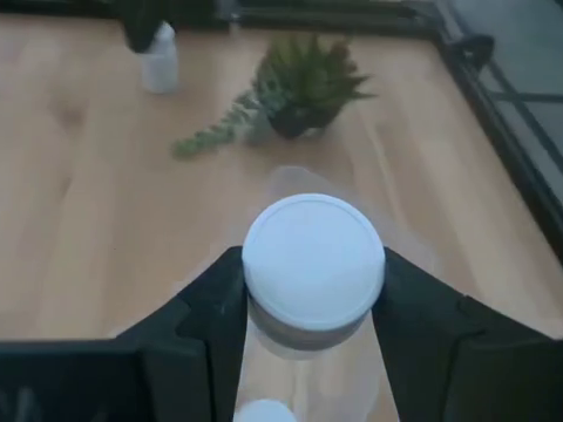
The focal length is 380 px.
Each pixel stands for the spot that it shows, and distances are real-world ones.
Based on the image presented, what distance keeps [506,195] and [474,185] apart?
1.41 inches

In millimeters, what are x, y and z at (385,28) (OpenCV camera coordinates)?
(155, -274, 578)

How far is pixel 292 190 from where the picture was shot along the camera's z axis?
38.9 cm

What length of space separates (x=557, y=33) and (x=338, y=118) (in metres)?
3.140

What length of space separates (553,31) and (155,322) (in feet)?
11.600

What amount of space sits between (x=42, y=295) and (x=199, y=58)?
0.342 metres

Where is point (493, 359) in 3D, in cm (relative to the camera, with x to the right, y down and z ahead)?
(3.1, 2.2, 5.7)

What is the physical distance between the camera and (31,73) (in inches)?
16.82

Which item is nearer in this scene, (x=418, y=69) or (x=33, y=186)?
(x=33, y=186)

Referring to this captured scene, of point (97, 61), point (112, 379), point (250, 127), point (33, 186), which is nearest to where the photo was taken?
point (112, 379)

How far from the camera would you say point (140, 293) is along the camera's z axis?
0.304 meters

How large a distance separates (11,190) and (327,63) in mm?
312

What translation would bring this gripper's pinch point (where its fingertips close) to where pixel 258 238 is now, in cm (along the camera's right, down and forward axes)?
(-1.2, -1.1, -0.8)

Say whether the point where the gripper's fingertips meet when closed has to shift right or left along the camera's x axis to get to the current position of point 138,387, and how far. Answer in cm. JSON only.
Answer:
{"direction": "left", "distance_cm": 2.1}

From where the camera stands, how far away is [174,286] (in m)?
0.311

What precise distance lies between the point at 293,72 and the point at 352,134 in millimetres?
124

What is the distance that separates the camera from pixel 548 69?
243.0 cm

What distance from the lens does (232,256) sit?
0.099 m

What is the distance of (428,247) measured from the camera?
37.4cm

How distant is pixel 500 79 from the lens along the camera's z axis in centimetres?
229.4

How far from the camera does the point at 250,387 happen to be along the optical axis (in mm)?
277

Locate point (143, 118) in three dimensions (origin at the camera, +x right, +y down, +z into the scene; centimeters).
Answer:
(-15.2, -10.1, 41.2)

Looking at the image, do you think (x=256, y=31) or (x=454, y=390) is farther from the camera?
(x=256, y=31)

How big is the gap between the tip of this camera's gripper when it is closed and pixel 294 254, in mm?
13

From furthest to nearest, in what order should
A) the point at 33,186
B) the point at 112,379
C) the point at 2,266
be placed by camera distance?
the point at 33,186 > the point at 2,266 > the point at 112,379

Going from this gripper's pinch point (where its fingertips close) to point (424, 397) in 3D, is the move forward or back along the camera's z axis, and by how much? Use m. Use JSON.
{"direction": "back", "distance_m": 0.036}
